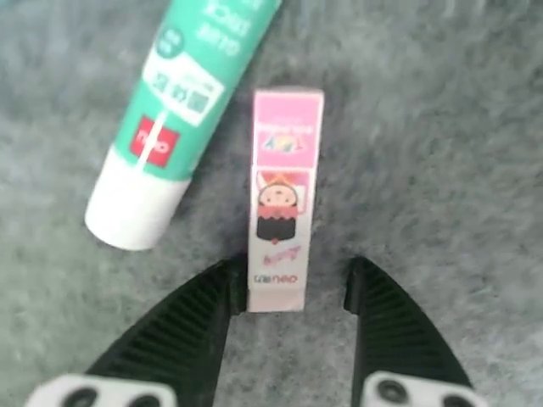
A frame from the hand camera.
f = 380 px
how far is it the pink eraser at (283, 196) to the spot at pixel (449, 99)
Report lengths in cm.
Estimated: 5.3 centimetres.
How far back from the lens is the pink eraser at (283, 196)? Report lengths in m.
0.098 metres from the camera.
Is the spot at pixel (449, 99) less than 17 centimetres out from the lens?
Yes.
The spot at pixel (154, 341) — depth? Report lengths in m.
Approximately 0.089 metres.
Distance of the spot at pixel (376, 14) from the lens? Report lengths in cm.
It's about 9.5 centimetres away.
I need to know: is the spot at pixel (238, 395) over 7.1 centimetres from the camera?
Yes.
